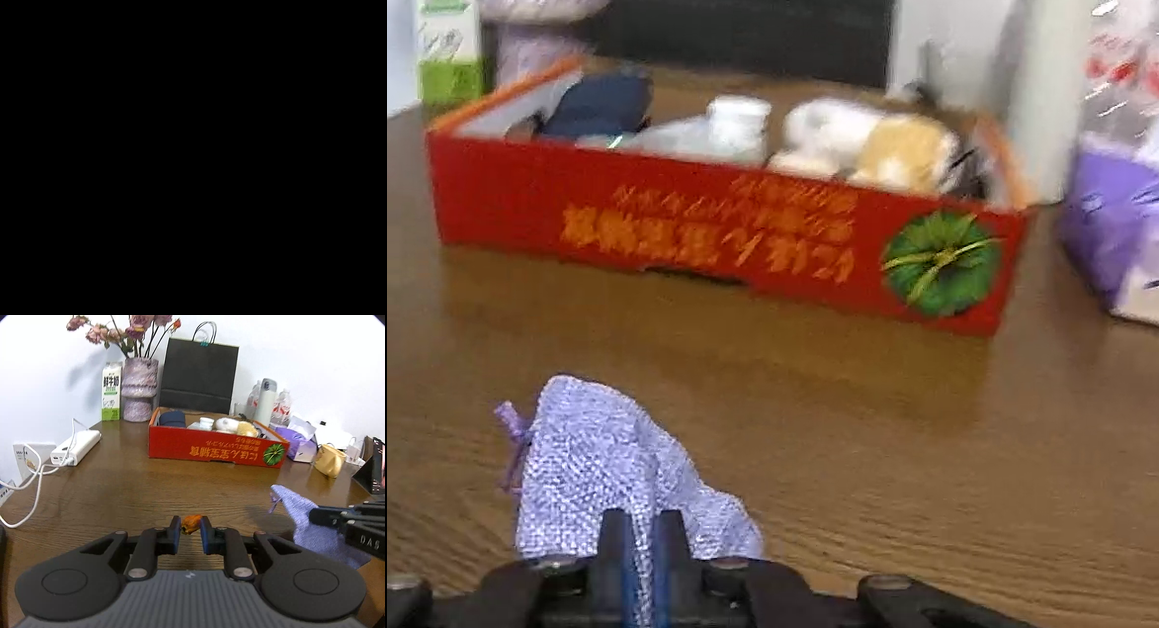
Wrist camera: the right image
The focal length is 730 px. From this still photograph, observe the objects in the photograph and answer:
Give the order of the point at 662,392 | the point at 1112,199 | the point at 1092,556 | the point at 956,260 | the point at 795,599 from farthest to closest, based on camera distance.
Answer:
the point at 1112,199
the point at 956,260
the point at 662,392
the point at 1092,556
the point at 795,599

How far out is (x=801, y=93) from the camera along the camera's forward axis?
0.550 meters

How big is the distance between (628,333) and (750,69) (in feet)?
1.184

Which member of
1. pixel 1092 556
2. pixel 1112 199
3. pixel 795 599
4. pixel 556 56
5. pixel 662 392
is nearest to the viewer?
pixel 795 599

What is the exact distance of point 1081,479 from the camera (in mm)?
285

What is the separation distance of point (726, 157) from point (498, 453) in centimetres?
27.9

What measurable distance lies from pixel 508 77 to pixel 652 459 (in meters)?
0.625

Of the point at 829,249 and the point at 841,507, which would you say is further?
the point at 829,249

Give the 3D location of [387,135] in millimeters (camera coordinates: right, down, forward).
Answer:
(-347, -170, 597)

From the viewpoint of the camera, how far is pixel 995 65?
0.668 meters

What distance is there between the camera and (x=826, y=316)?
0.376 meters

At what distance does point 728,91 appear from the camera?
0.556 m

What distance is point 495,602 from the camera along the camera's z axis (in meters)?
0.078

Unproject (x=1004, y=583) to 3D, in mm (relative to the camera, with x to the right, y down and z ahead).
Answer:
(82, 89, 232)

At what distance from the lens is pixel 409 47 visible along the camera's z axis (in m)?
0.792

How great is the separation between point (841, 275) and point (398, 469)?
0.229 meters

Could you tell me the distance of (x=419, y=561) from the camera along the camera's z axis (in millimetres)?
205

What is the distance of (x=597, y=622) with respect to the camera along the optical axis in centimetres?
8.4

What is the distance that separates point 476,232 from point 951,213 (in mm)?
259

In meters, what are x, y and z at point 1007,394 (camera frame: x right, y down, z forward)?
(0.111, 0.036, 0.333)

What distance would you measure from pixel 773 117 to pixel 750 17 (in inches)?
4.53

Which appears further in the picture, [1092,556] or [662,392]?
[662,392]
